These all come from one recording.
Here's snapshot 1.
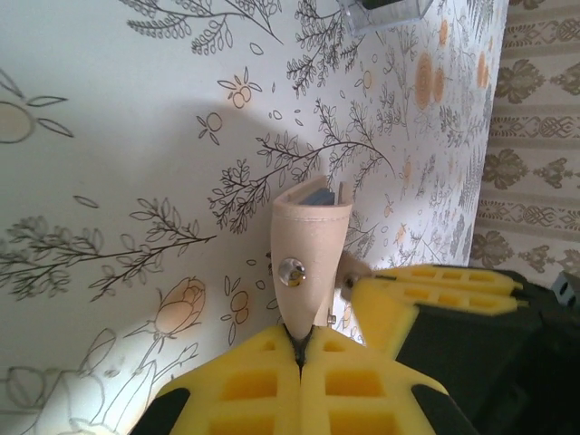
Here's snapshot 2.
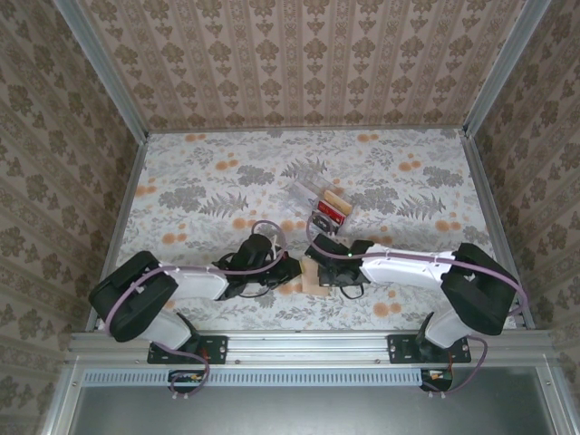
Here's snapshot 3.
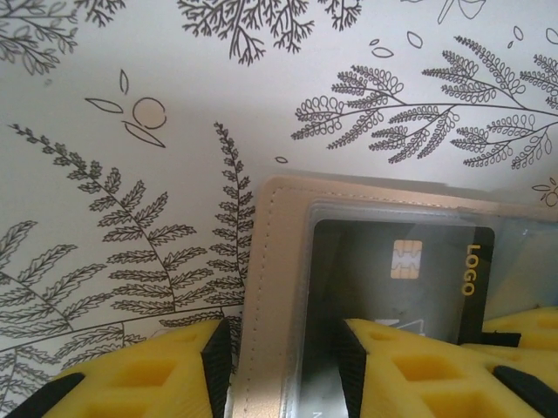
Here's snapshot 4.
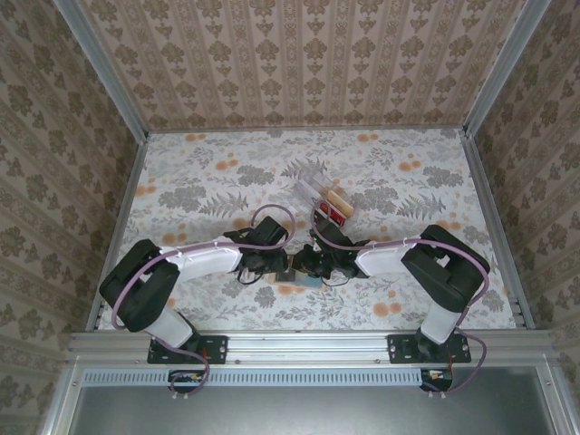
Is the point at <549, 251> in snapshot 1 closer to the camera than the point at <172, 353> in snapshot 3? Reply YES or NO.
NO

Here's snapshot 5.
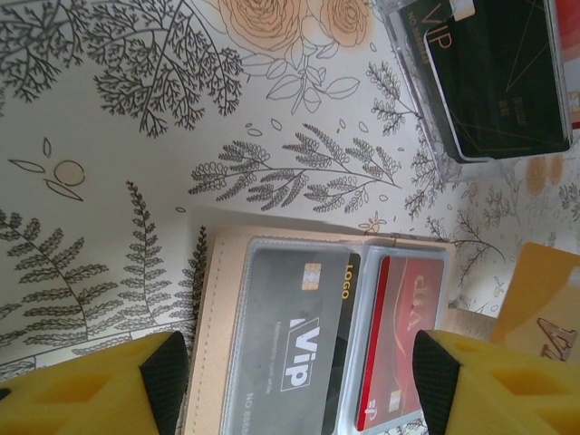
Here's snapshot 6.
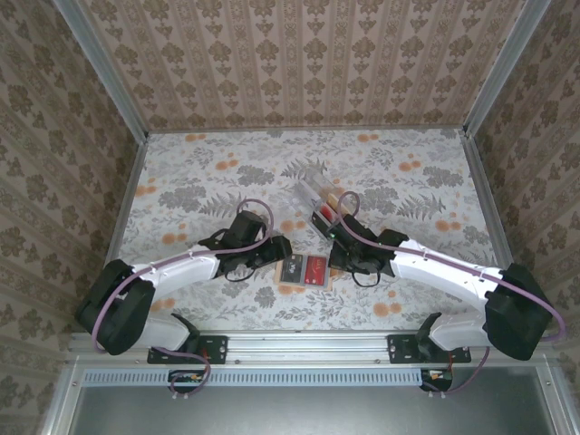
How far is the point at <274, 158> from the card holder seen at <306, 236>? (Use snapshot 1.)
5.8 centimeters

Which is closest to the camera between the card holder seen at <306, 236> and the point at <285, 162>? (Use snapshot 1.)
The card holder seen at <306, 236>

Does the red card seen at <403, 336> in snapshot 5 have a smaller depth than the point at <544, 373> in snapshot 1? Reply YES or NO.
NO

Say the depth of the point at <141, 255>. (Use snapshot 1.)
9.5 centimeters

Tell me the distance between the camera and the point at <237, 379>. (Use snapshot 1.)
7.0 centimeters

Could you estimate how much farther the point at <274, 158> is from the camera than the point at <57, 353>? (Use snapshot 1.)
5.3 centimeters

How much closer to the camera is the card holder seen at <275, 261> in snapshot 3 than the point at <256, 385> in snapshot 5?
4.4 centimeters

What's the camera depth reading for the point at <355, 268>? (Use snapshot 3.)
9.6 centimeters

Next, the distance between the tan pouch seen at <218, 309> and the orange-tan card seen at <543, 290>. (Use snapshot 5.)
16.0 centimeters

